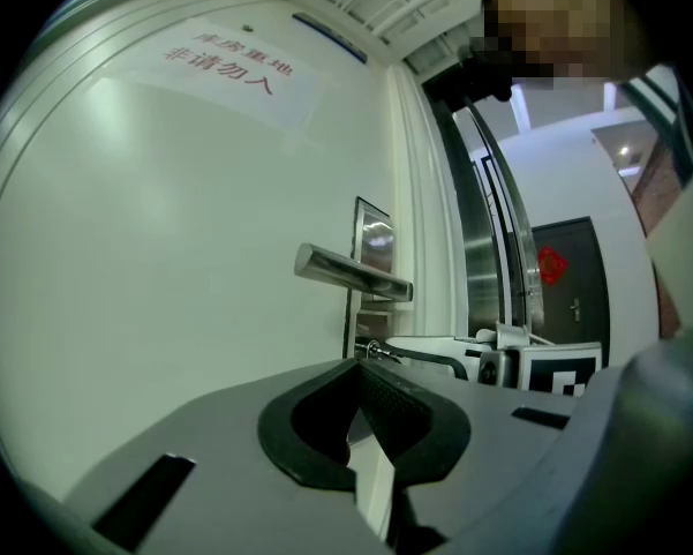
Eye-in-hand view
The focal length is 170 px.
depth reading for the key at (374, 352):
20cm
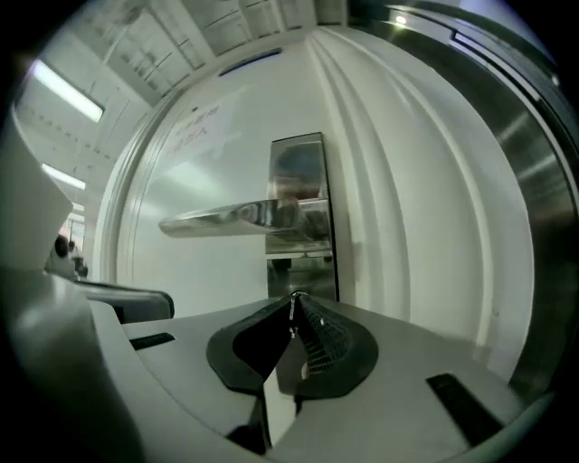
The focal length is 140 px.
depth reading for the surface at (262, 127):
19cm
